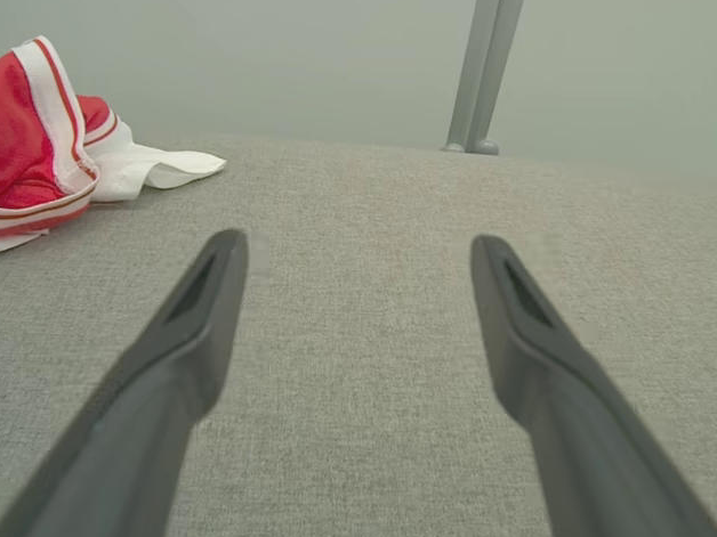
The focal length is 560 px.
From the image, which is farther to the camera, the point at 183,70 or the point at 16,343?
the point at 183,70

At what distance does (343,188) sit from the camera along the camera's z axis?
38.6 cm

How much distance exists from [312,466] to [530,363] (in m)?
0.16

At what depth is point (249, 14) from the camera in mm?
661

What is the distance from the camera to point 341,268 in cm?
30.8

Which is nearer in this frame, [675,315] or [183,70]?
[675,315]

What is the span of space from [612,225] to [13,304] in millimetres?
367

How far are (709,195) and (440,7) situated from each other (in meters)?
0.39

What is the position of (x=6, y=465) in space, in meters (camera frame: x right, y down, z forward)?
(-0.128, 0.072, 0.202)

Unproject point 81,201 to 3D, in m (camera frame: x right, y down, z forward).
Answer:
(-0.152, -0.037, 0.299)

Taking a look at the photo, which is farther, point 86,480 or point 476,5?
point 476,5

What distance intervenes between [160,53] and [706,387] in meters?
0.67

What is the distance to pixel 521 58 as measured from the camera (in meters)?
0.74

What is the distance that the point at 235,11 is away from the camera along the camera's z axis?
0.66 metres

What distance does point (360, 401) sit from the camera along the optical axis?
0.24 meters

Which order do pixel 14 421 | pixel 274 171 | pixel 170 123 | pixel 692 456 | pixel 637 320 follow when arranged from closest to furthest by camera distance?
pixel 14 421 → pixel 692 456 → pixel 637 320 → pixel 274 171 → pixel 170 123

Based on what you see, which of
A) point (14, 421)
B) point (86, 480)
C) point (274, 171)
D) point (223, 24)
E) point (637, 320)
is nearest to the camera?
point (86, 480)

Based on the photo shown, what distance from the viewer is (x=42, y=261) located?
28.6 centimetres

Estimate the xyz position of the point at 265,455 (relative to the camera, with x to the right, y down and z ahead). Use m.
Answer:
(-0.035, 0.071, 0.218)

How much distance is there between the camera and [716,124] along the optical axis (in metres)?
0.84

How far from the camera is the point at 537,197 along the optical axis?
411 mm

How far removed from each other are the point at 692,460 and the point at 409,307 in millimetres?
137

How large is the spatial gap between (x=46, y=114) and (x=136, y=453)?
0.30 meters
